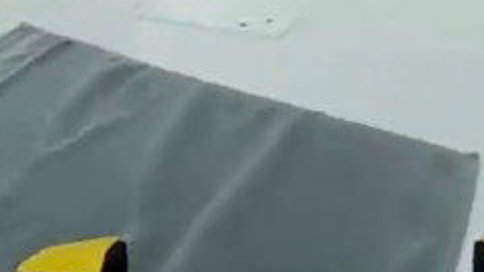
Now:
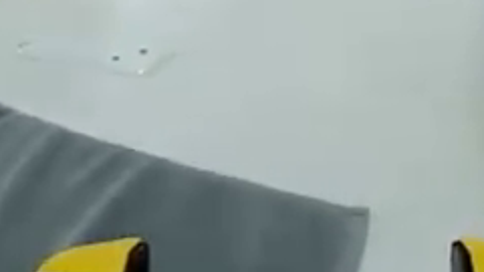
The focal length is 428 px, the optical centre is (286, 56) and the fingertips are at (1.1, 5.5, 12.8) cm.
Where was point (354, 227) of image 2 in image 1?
[468, 166]
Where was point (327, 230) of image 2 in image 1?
[447, 168]
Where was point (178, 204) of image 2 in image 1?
[331, 145]
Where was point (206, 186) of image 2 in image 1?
[351, 133]
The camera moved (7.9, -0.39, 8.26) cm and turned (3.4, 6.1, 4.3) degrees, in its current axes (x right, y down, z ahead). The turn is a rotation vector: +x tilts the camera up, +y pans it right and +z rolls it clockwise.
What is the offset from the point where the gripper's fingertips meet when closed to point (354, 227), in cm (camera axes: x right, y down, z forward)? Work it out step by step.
Same point in image 1: (468, 166)
Lens distortion: too large to triangulate
Estimated depth ≈ 23.9 cm
Right of the camera ≈ 4.1 cm
Down from the camera ≈ 10.3 cm
From the fingertips = (right, down, depth) - fingertips = (4.1, 10.3, 23.9) - (1.1, 5.5, 12.8) = (3.0, 4.8, 11.1) cm
Between the fingers? no
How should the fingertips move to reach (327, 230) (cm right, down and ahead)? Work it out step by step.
Same point in image 1: (447, 168)
Lens distortion: too large to triangulate
Estimated depth ≈ 23.9 cm
Right of the camera ≈ 2.5 cm
Down from the camera ≈ 10.4 cm
From the fingertips = (right, down, depth) - fingertips = (2.5, 10.4, 23.9) - (1.1, 5.5, 12.8) = (1.4, 4.9, 11.1) cm
Between the fingers? no
